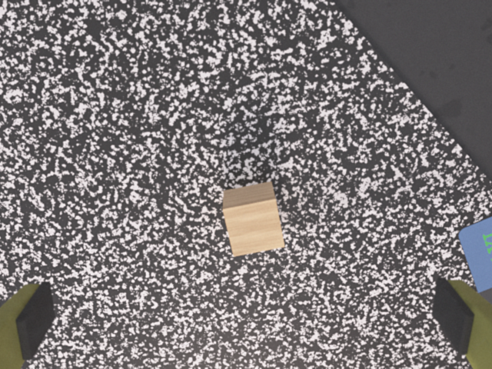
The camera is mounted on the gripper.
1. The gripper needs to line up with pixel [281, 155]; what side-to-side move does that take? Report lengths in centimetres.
Close to 1.5 centimetres right.
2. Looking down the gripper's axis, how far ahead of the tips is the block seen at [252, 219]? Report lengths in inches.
Around 1.6 inches to go.
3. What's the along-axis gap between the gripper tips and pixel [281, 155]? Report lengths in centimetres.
6.1 centimetres or so.
